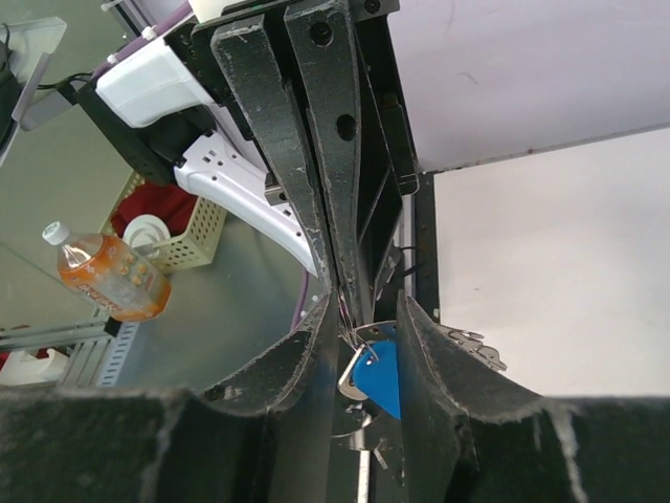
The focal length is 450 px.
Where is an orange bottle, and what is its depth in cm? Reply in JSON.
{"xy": [107, 272], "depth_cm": 64.8}
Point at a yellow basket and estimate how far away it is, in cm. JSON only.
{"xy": [186, 252], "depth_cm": 74.5}
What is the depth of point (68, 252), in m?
0.634
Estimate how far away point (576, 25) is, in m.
0.604
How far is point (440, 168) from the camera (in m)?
0.813
